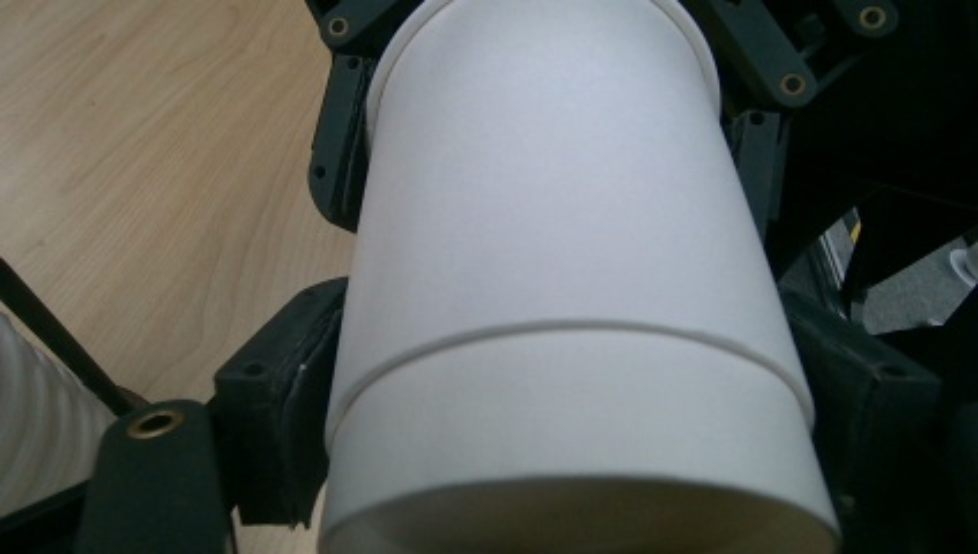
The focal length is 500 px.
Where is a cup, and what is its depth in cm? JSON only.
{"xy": [554, 287], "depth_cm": 5.5}
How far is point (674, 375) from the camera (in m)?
0.051
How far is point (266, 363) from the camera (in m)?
0.069
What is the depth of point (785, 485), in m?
0.051
